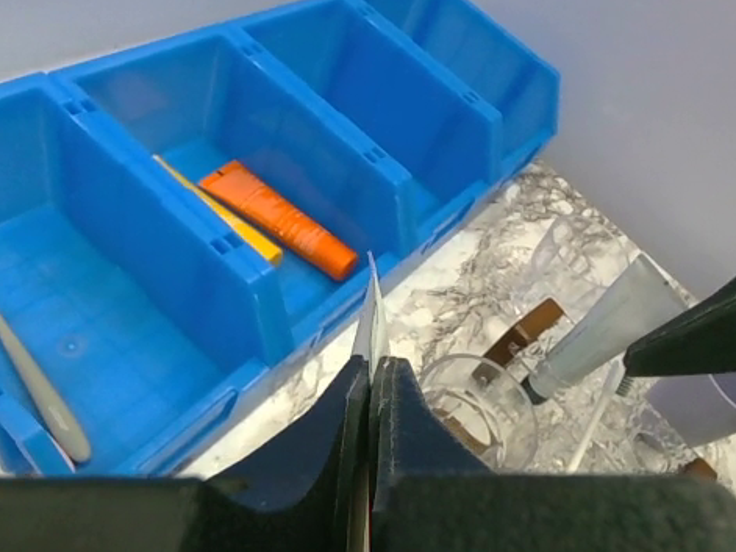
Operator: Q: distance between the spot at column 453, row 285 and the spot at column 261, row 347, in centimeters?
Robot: 24.2
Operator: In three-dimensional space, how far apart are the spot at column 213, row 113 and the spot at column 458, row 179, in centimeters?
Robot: 23.9
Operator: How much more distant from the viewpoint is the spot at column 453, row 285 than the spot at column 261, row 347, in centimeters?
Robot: 18.7
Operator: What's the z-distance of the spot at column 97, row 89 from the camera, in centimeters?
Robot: 44.1
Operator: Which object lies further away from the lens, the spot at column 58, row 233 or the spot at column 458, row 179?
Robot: spot at column 458, row 179
